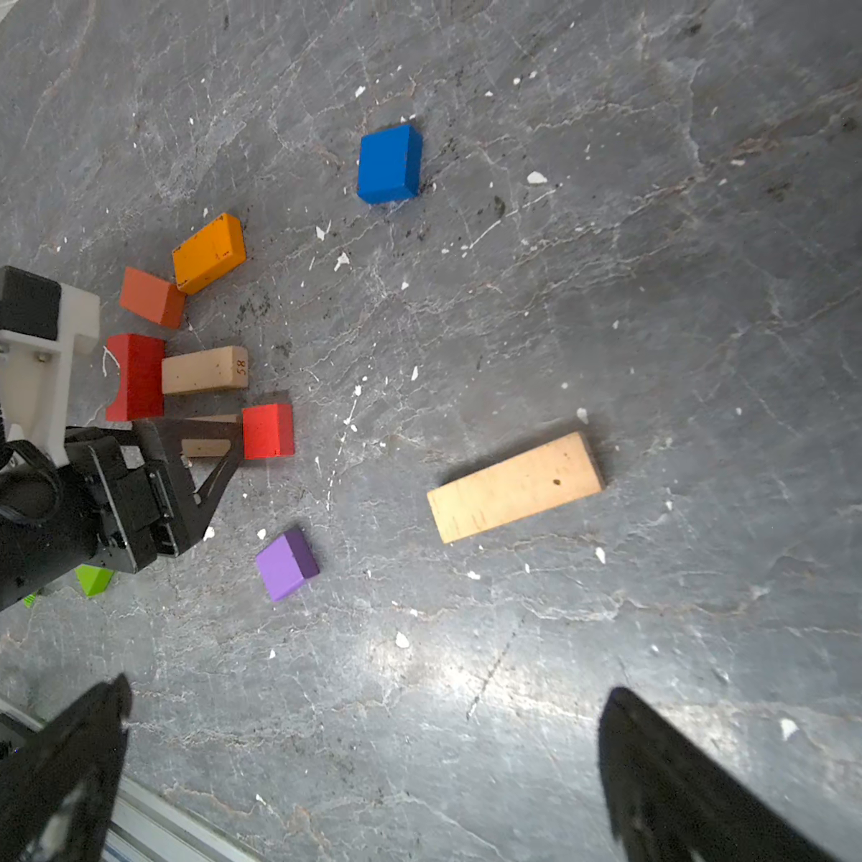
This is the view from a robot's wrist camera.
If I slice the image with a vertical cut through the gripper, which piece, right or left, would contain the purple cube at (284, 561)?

Left.

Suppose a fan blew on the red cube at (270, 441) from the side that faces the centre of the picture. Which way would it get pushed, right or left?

Left.

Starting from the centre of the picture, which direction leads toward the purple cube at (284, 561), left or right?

Left.

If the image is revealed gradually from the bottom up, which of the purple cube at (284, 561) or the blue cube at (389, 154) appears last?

The blue cube.

